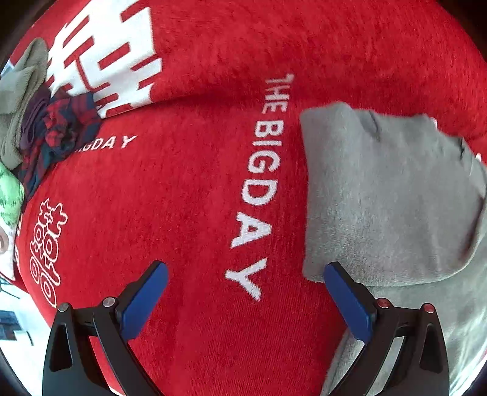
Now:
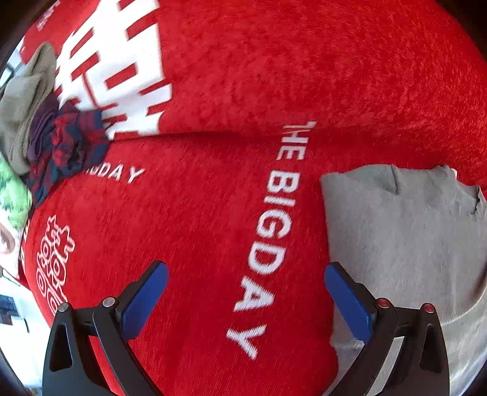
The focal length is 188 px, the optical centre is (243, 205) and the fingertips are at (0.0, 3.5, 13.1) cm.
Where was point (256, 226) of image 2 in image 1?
[247, 166]
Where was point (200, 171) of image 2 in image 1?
[190, 129]
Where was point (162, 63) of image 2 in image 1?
[154, 39]
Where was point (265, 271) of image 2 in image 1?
[260, 203]
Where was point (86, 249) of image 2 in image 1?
[79, 219]
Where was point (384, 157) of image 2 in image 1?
[362, 105]
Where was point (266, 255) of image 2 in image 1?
[259, 188]
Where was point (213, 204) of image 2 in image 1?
[204, 155]
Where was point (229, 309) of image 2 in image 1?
[227, 247]
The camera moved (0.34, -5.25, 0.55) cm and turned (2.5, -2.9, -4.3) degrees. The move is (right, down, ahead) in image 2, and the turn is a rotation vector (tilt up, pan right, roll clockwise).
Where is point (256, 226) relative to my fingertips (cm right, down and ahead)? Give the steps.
Match in image 1: (247, 166)
Lens distortion: small
With the camera's turn undone = (247, 166) rotated by (-2.5, 2.9, 4.3) degrees = (259, 175)
Shift in y = 175 - 226 = -51 px
Pixels from centre = 175 - 205 = -30 px
Depth = (focal length * move down - pixels from centre * move ahead) / shift = (188 * (-5.25) - (-30) * 0.55) / (-51) = (-987 - (-16.5)) / (-51) = -970.5 / (-51) = 19.0 cm
Right of the camera = (x - centre x) * depth / focal length = (256 - 243) * 19.0 / 188 = 1.3 cm
Down from the camera = (y - centre y) * depth / focal length = (226 - 205) * 19.0 / 188 = 2.1 cm
From the fingertips = (right, down, depth) - fingertips = (1.3, 2.1, 19.0) - (0.0, 3.5, 13.1) = (1.3, -1.4, 5.9) cm
Between the fingers? no
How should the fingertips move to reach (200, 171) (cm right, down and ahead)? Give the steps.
Match in image 1: (190, 129)
Lens distortion: too large to triangulate
Depth: about 23.3 cm
Right of the camera: about -5.6 cm
Down from the camera: about -4.4 cm
From the fingertips = (right, down, depth) - fingertips = (-5.6, -4.4, 23.3) - (0.0, 3.5, 13.1) = (-5.6, -7.9, 10.2) cm
Between the fingers? no
